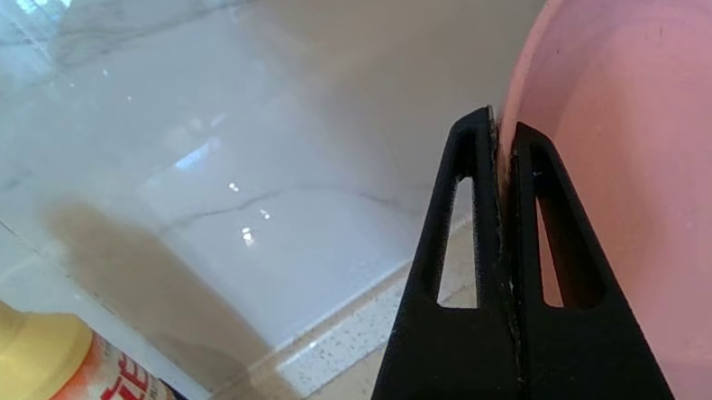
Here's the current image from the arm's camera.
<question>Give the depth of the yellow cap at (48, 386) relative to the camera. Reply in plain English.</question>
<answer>Measured from the camera, the yellow cap at (48, 386) is 284 mm away.</answer>
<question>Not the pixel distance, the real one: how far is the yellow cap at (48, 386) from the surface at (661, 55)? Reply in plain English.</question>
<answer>Taking depth into account, the yellow cap at (48, 386) and the surface at (661, 55) are 284 mm apart.</answer>
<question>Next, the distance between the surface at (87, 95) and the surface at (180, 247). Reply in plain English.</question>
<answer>The distance of the surface at (87, 95) from the surface at (180, 247) is about 115 mm.</answer>
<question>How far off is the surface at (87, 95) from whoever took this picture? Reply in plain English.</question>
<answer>The surface at (87, 95) has a depth from the camera of 366 mm.</answer>
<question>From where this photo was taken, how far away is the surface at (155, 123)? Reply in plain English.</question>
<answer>The depth of the surface at (155, 123) is 382 mm.</answer>
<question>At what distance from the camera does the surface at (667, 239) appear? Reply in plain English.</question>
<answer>From the viewpoint of this photo, the surface at (667, 239) is 174 mm away.</answer>
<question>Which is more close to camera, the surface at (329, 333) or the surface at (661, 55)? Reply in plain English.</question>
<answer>Between the surface at (329, 333) and the surface at (661, 55), the one more in the foreground is the surface at (661, 55).</answer>
